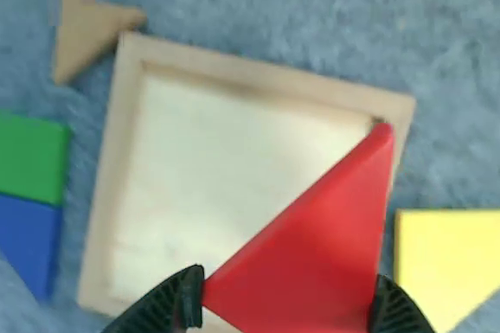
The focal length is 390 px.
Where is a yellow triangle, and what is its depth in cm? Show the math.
Position in the image: (441, 258)
Edge pixels: (451, 209), (451, 330)
Span in pixels = 330 - 209 = 121 px
True span ~ 5.0 cm
Distance from the camera = focal length * true span / span in pixels = 390 * 5.0 / 121 = 16.1 cm
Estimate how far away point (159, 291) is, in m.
0.10
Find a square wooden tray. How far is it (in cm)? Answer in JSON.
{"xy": [259, 72], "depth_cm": 15.9}
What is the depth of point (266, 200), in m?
0.17
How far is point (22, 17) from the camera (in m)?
0.17
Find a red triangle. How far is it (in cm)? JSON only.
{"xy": [320, 266], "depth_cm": 10.6}
